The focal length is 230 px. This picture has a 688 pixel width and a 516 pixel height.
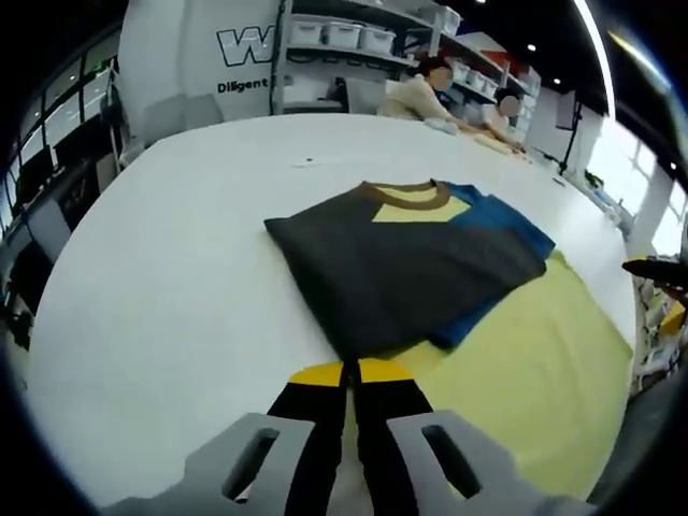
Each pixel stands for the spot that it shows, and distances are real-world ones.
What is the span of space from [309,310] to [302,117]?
0.77 metres

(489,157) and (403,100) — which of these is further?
(403,100)

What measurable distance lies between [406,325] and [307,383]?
0.08 m

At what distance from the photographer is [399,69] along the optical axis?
81.05 inches

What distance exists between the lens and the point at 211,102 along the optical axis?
1.27 m

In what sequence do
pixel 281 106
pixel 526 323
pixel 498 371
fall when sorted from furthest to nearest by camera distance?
pixel 281 106
pixel 526 323
pixel 498 371

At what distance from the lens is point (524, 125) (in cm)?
290.9

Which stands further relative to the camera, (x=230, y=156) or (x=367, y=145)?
(x=367, y=145)

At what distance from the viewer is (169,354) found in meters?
0.11

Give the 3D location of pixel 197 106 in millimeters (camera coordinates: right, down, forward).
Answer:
(-1181, -1174, 1180)

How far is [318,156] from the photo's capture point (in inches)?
14.58

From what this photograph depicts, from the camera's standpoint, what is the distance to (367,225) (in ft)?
0.72

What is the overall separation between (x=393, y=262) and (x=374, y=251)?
0.064 feet

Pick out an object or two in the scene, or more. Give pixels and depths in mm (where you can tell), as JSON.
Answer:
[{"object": "T-shirt", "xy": [407, 258], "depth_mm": 189}, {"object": "white table", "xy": [183, 247], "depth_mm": 177}, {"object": "pale yellow template", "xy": [539, 367]}]

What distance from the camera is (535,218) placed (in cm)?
32.0

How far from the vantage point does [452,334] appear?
0.14 m

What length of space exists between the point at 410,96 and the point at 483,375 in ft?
4.82

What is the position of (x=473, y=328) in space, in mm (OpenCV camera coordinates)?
(92, 52, 146)
